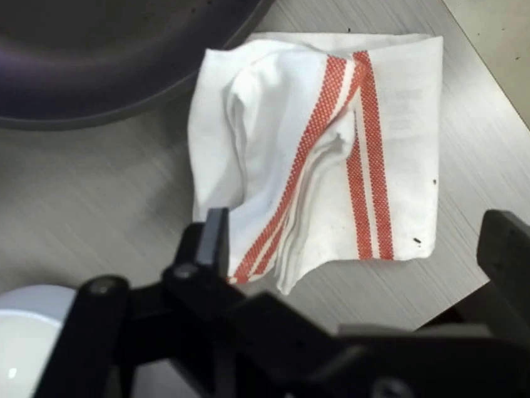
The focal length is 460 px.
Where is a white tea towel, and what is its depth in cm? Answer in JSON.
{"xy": [314, 120], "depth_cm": 23.2}
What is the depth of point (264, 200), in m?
0.248
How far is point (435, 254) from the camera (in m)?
0.340
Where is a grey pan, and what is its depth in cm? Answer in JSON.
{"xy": [36, 38], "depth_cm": 29.6}
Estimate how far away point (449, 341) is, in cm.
9.6
